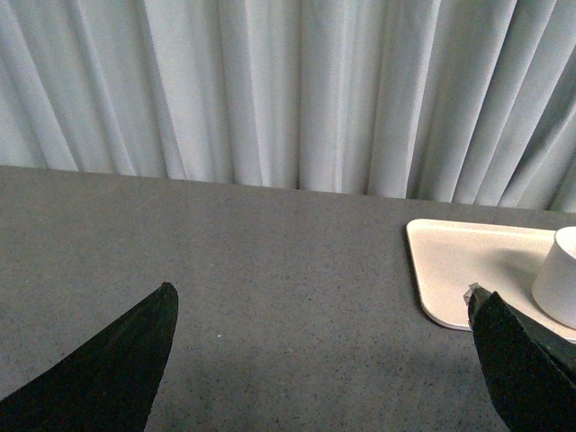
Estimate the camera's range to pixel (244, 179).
Estimated at 28 in.
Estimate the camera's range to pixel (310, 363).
Estimated at 14 in.
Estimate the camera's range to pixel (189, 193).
Estimated at 28 in.
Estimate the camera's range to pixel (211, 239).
Estimated at 22 in.
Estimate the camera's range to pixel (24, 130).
Estimated at 29 in.
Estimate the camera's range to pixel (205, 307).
Estimated at 17 in.
